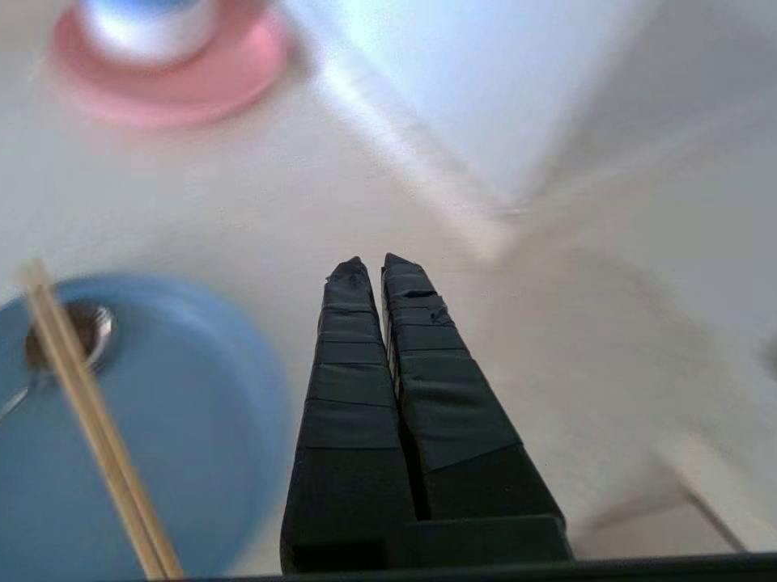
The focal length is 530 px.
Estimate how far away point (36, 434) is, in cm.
30.4
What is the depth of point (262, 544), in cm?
28.7
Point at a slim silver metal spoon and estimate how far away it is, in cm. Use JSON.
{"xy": [91, 318], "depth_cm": 33.3}
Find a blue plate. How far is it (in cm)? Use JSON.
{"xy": [19, 520], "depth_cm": 27.4}
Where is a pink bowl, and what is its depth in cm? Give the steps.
Location: (188, 94)
Endpoints: (55, 69), (286, 60)
Apparent span = √((286 - 55)² + (69 - 60)²) = 231 px
True span ≈ 20.3 cm
Distance = focal length × true span / apparent span = 530 × 20.3 / 231 = 46.6 cm
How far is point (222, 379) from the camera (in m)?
0.327
